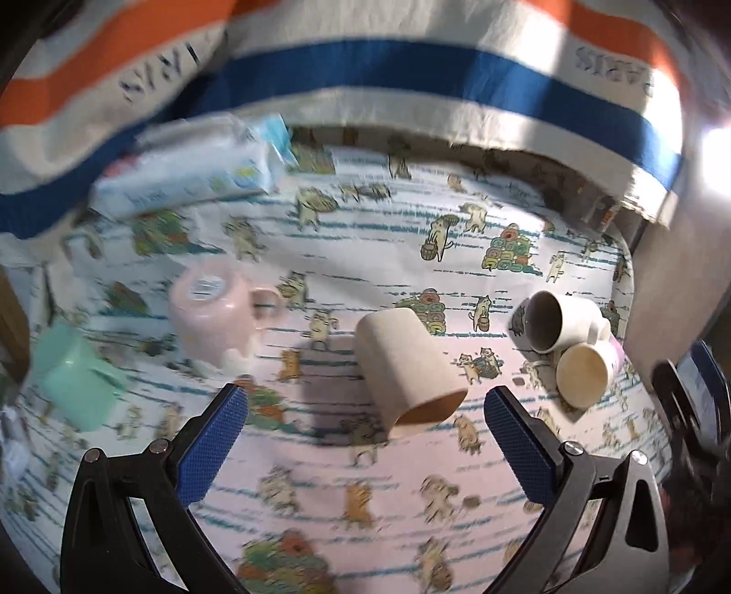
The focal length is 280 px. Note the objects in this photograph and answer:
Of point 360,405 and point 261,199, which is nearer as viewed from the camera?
point 261,199

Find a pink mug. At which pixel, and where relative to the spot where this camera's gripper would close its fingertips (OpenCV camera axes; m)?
(215, 320), offset (-0.121, -0.022, 0.077)

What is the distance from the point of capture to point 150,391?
223mm

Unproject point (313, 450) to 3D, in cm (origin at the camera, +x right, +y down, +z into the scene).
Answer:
(-4.2, 12.3, 21.4)

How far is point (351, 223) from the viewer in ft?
0.85

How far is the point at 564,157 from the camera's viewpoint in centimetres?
25.5

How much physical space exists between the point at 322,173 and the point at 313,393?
0.767 ft

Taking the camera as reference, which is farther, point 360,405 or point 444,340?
point 444,340

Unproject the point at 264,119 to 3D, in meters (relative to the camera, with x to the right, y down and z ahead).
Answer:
(-0.103, -0.193, 0.234)

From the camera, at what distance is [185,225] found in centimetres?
22.9

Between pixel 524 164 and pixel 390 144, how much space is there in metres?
0.24

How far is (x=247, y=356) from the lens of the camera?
25.9cm

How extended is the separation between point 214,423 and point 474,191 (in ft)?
1.16

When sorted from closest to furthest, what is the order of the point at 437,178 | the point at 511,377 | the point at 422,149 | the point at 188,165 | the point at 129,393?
the point at 188,165
the point at 129,393
the point at 511,377
the point at 437,178
the point at 422,149

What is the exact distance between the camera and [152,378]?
0.23 m

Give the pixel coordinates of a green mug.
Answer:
[73,379]

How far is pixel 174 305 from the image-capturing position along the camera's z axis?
7.90 inches

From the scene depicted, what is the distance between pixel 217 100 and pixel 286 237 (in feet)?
0.58

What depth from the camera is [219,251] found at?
0.26m

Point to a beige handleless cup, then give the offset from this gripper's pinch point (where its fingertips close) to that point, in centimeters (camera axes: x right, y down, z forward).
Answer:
(407, 366), offset (3.4, 1.3, 8.4)
